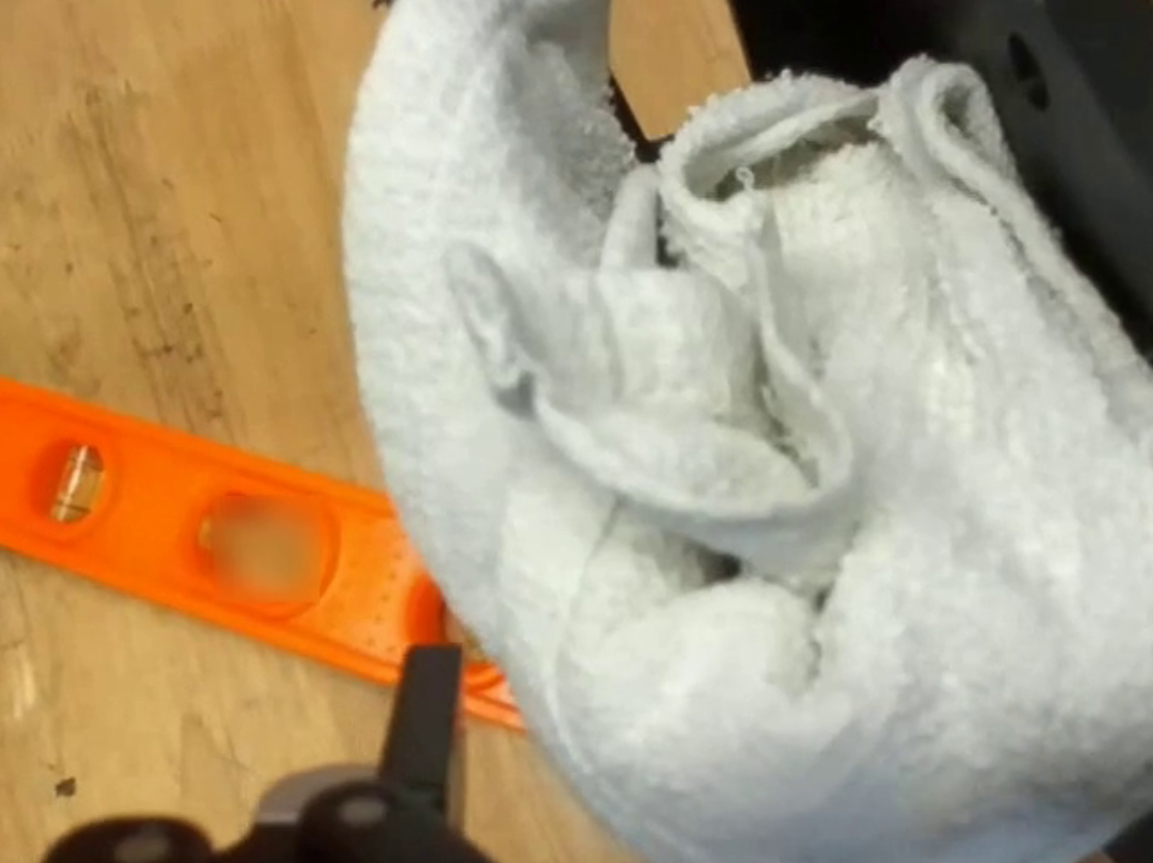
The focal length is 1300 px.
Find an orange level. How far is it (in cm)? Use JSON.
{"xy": [186, 521], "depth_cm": 30.6}
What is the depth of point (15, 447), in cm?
32.0
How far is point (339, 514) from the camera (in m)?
0.295
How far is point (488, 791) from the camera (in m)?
0.289
